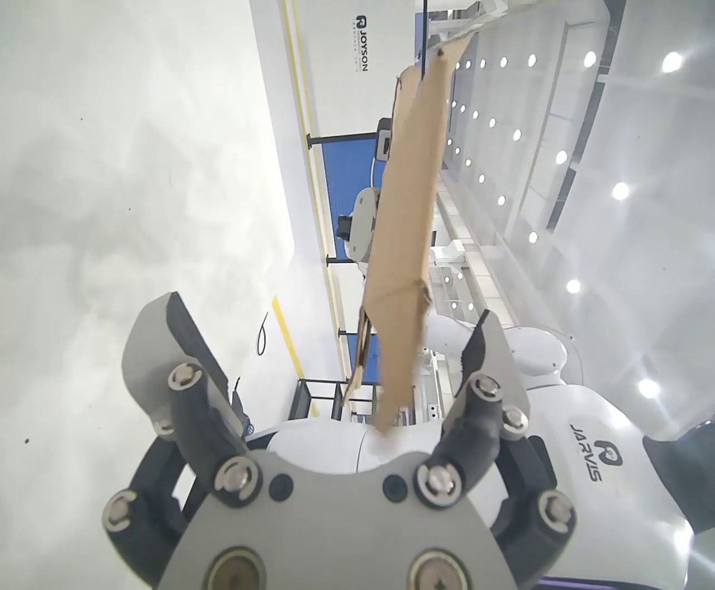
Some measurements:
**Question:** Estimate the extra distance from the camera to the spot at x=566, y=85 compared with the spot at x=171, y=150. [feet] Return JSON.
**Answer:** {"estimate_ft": 11.1}

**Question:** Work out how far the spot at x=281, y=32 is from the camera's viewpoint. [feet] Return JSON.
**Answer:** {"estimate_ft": 6.8}

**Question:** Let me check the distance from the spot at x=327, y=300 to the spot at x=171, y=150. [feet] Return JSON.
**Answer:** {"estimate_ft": 11.2}

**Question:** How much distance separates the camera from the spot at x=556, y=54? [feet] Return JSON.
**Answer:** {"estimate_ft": 12.1}

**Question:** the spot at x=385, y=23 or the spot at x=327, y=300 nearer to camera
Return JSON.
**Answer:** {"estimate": "spot at x=385, y=23"}

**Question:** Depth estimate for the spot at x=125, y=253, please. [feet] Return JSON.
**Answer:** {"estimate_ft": 0.8}

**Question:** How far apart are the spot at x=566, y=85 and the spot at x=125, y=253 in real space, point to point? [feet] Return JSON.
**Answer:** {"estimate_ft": 19.3}

